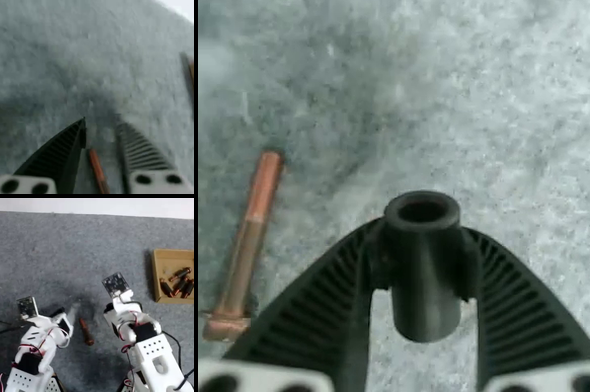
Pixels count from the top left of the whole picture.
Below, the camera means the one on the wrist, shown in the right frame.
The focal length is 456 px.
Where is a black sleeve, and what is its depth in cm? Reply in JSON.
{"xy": [422, 283], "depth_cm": 11.3}
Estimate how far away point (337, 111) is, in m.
0.198
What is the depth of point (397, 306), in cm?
12.1
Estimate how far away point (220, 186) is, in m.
0.186
